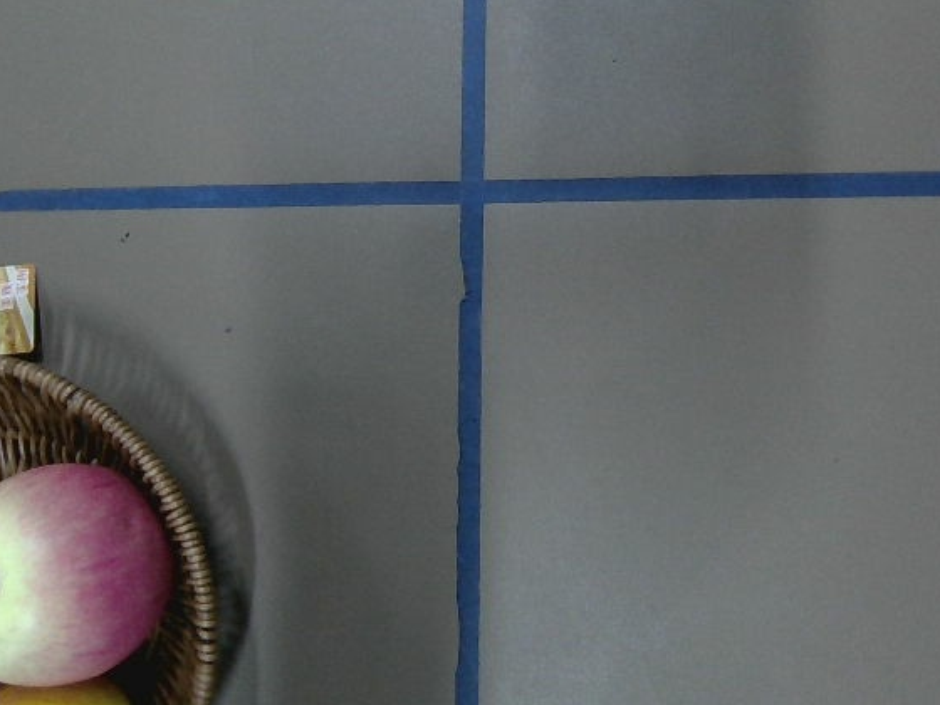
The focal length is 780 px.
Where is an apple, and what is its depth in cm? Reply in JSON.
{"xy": [54, 556], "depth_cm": 26.8}
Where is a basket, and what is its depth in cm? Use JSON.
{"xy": [14, 417], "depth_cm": 33.9}
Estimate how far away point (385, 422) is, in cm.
33.7
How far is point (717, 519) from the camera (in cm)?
32.2
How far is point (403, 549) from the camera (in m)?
0.34
